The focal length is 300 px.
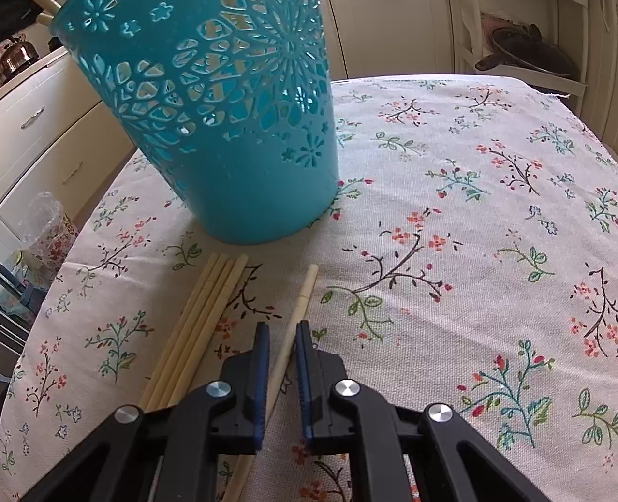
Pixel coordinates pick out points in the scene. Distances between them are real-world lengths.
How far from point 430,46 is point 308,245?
36.36 inches

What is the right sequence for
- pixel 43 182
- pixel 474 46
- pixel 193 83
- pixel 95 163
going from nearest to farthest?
pixel 193 83 → pixel 474 46 → pixel 43 182 → pixel 95 163

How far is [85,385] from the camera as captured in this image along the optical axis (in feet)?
0.410

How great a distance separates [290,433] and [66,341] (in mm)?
168

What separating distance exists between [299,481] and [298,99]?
0.506ft

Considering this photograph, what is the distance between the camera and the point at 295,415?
10.5 centimetres

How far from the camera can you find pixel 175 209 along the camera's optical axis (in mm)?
210

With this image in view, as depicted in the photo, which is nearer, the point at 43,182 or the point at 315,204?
the point at 315,204

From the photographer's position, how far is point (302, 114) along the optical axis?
12.3cm

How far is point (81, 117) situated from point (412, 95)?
1.390 meters

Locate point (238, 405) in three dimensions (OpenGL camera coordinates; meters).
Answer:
(-0.019, -0.043, -0.074)

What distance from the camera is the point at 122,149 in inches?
47.77

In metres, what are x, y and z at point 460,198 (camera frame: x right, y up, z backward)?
(0.091, 0.031, -0.159)

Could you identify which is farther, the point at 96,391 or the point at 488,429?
the point at 96,391

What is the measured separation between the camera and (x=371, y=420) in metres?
0.065

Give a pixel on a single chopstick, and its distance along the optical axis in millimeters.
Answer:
(301, 303), 138 millimeters

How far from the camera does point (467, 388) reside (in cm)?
9.6

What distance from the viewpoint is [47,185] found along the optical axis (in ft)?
2.744
